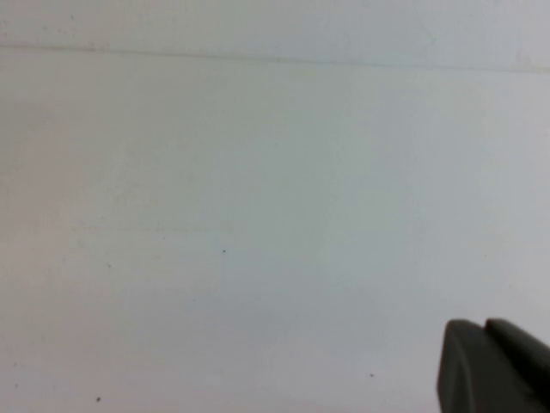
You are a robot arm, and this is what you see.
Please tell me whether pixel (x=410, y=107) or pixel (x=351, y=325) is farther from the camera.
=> Pixel (x=410, y=107).
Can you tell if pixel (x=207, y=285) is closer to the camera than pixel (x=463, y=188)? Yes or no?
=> Yes.
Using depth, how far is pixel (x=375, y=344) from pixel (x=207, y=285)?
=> 10.7 cm.
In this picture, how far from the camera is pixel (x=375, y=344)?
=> 30.1 cm.
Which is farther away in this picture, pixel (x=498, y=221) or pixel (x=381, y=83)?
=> Pixel (x=381, y=83).
